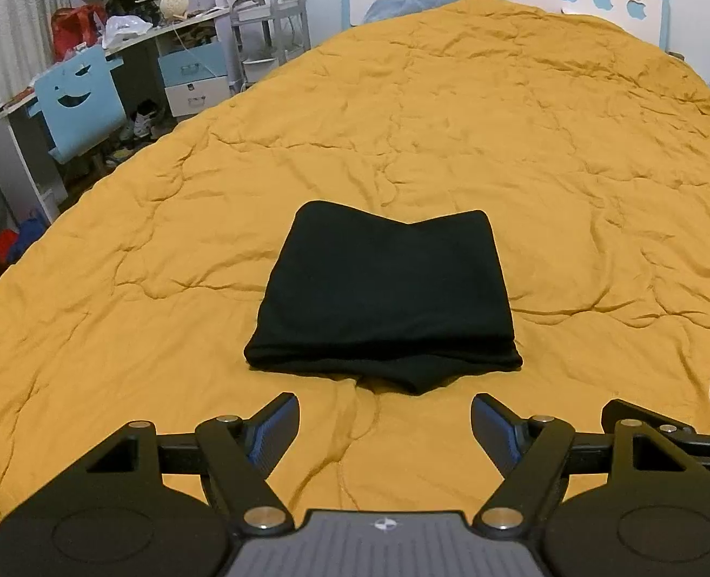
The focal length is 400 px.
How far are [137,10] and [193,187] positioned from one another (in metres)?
2.110

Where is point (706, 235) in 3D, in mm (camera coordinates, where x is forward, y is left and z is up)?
(452, -540, 92)

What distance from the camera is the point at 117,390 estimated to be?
1.130 feet

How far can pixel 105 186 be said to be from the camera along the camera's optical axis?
588 millimetres

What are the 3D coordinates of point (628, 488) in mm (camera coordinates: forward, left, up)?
(58, -51, -38)

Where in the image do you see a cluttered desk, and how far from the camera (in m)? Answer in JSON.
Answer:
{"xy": [165, 34], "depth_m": 1.624}

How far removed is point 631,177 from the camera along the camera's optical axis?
579mm

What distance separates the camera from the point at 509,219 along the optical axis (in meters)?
0.503

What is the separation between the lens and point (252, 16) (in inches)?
59.28

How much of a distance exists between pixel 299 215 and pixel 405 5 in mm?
1319

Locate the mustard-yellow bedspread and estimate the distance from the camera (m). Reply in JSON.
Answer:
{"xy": [544, 159], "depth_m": 0.627}

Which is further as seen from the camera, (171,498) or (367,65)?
(367,65)

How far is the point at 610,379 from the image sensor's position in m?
0.319

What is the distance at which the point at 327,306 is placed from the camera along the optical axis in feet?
1.218

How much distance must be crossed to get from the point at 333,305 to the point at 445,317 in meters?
0.102

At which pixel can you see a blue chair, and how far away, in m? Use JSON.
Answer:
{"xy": [79, 100], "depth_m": 1.316}

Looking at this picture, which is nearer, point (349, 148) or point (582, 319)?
point (582, 319)

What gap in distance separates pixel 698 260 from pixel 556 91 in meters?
0.713

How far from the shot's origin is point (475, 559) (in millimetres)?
51

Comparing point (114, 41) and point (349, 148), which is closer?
point (349, 148)
